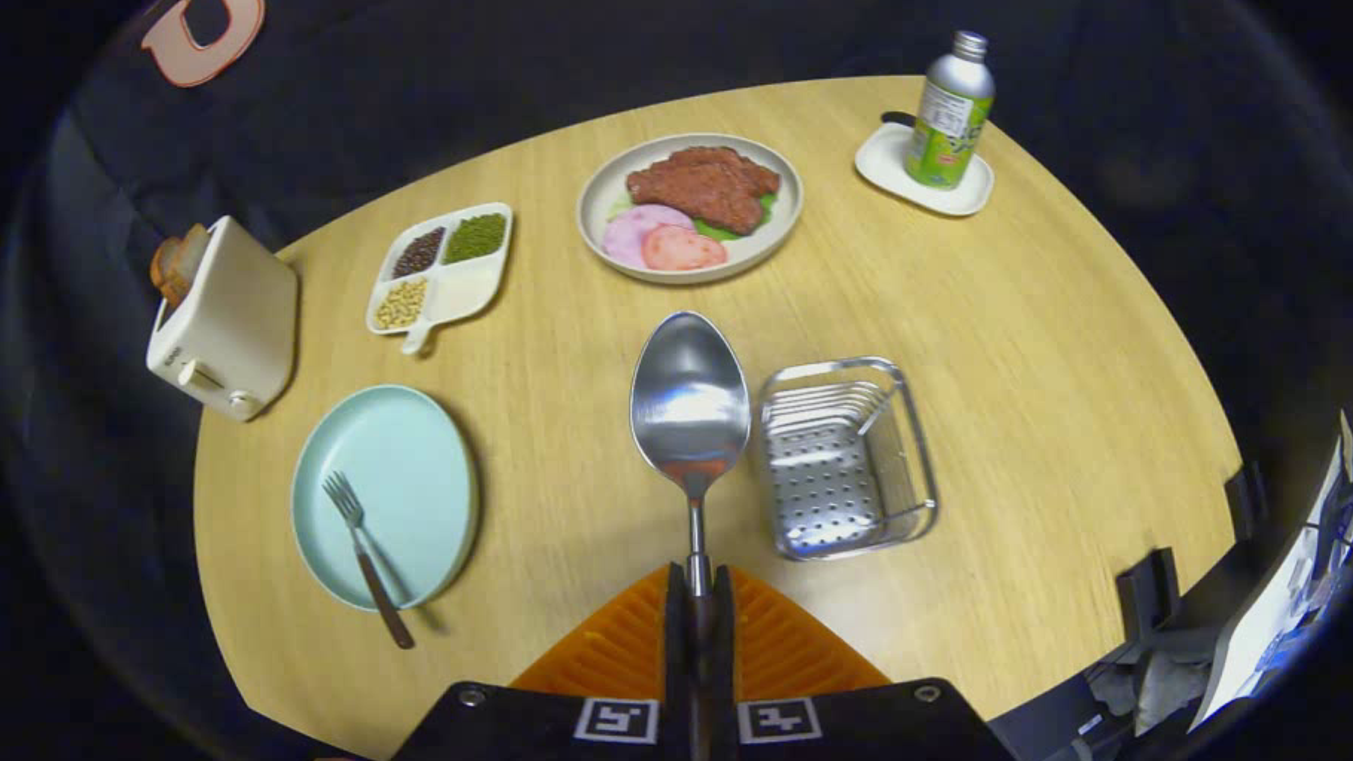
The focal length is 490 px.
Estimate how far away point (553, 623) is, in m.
0.283
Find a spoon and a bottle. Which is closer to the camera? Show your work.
Spoon: pixel (692, 388), depth ≈ 17.1 cm
Bottle: pixel (956, 98), depth ≈ 30.7 cm
Compare the depths: 17.1 < 30.7
Answer: spoon
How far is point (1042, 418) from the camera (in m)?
0.288
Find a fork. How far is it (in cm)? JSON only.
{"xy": [341, 492], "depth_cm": 33.8}
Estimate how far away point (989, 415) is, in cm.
29.8
